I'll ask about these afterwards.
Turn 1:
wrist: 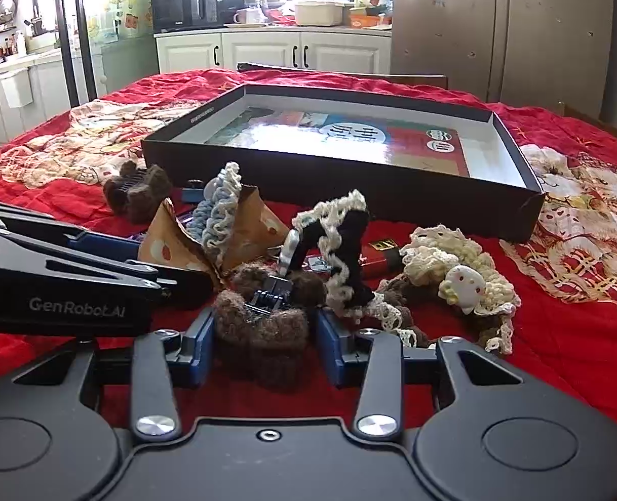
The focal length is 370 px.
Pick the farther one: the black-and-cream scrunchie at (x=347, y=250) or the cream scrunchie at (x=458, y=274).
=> the cream scrunchie
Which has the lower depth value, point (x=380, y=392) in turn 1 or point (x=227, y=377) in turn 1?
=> point (x=380, y=392) in turn 1
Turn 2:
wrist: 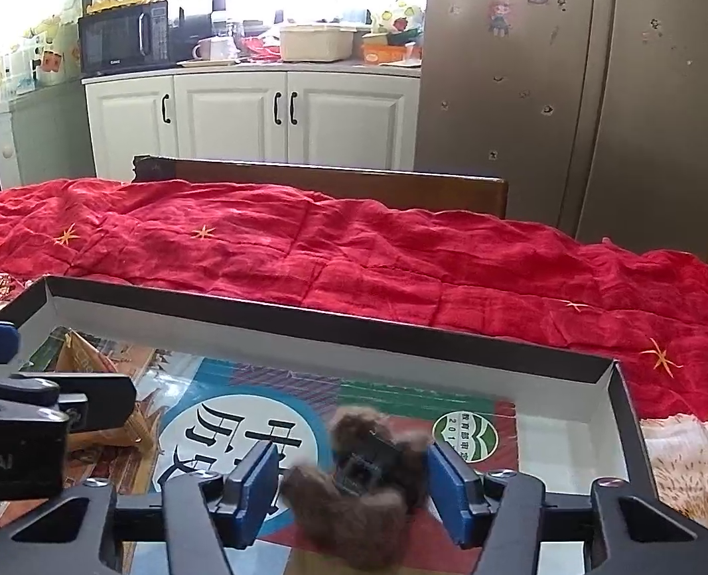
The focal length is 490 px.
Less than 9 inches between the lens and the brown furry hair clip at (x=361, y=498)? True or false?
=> true
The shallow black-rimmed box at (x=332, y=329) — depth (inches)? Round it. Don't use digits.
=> nine inches
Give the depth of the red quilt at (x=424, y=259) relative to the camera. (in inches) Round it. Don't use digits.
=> fourteen inches
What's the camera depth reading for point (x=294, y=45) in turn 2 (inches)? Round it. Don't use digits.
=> sixty-two inches
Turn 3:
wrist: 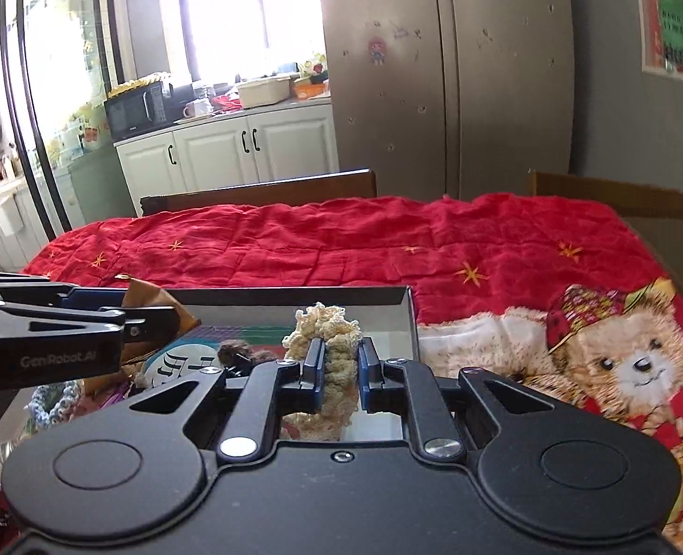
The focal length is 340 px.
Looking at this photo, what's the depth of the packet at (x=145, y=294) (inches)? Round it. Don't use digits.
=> seven inches
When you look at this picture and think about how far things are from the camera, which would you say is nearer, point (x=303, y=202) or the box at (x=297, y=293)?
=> the box at (x=297, y=293)
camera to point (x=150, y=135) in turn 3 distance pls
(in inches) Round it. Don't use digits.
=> sixty-two inches
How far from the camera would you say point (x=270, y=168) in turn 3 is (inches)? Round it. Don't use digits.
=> sixty-five inches
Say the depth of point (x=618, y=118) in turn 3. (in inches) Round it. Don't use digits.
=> thirty-one inches
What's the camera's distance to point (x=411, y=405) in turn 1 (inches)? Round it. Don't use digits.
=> five inches
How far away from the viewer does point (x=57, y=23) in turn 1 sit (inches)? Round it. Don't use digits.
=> fifty inches
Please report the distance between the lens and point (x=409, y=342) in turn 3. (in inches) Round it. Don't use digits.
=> nine inches
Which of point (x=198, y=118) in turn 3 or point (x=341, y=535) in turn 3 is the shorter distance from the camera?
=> point (x=341, y=535) in turn 3
